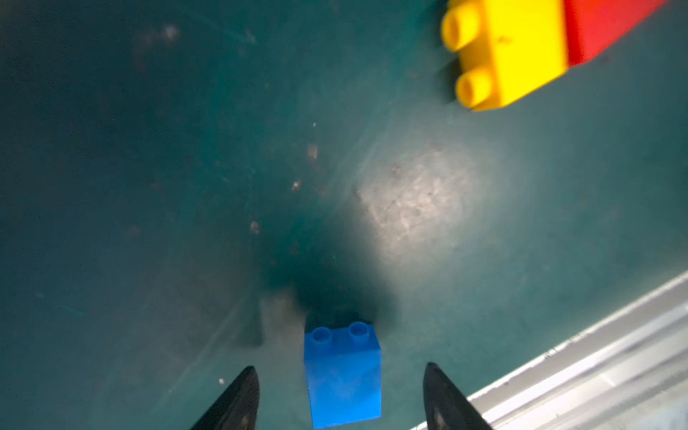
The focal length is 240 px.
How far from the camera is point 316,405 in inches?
3.91

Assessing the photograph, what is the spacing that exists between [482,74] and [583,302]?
127 millimetres

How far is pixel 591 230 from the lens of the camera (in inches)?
4.34

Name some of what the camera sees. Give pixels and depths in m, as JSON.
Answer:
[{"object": "green tabletop", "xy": [149, 186], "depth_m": 0.083}, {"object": "metal rail", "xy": [596, 353], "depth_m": 0.141}, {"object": "loose blue brick", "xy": [344, 387], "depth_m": 0.098}]

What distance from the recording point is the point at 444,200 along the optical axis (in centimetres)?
9.7

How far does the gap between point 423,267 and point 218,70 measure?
10.2cm

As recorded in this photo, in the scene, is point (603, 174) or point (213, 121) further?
point (603, 174)

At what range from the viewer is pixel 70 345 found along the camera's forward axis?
100 mm

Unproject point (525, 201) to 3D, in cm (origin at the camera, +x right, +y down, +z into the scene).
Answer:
(7.8, -1.0, 10.1)

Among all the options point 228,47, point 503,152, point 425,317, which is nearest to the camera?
point 228,47

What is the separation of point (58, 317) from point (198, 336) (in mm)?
52

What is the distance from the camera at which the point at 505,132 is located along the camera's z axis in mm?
90

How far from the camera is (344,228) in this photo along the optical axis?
0.316 feet

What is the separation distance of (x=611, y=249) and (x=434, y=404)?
11.4 centimetres

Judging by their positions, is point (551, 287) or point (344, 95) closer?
point (344, 95)

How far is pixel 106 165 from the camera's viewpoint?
7.9 cm

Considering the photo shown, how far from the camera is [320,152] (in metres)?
0.085

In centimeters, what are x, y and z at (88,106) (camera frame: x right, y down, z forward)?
(-7.6, -3.4, 7.3)
